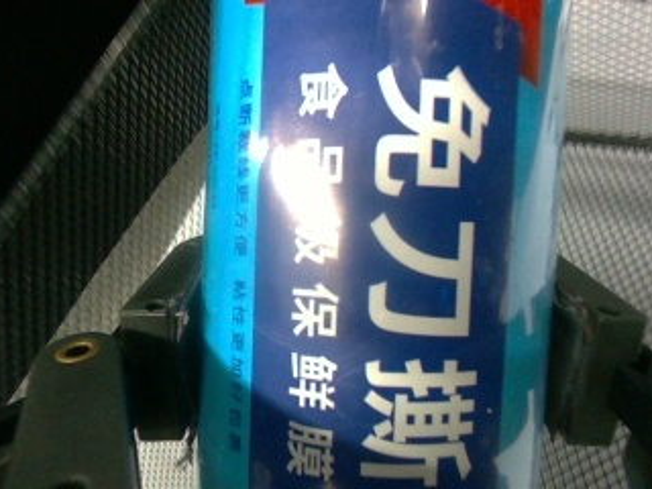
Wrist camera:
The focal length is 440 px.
In three-dimensional space, how far apart are the spot at pixel x=640, y=88 and the spot at pixel x=221, y=261?
[A] 24 centimetres [B] 45 centimetres
Answer: A
What's the z-distance of the spot at pixel x=520, y=202 from the camera?
[A] 6 centimetres [B] 3 centimetres
Answer: A
Quick sanity check: the spot at pixel x=231, y=290 more than 8.5 centimetres out from the camera?
[A] No [B] Yes
Answer: A
Compute the depth of the spot at pixel x=265, y=463 in camera coordinates.
[A] 4 centimetres [B] 6 centimetres [C] 10 centimetres
Answer: B
At what distance from the camera does the spot at pixel x=640, y=88 appear?
[A] 15 centimetres [B] 7 centimetres [C] 10 centimetres [D] 22 centimetres
Answer: D
Depth of the spot at pixel x=221, y=261 from the viewer?
[A] 7 centimetres [B] 4 centimetres
Answer: A
Tell me the distance from the viewpoint to the spot at pixel x=172, y=341.
[A] 3 centimetres [B] 1 centimetre [C] 7 centimetres
Answer: C
I'd like to know the distance between the spot at pixel x=208, y=245 and the spot at pixel x=520, y=202. I need it in centimetres. A rough figure will do.
Answer: 5 centimetres.
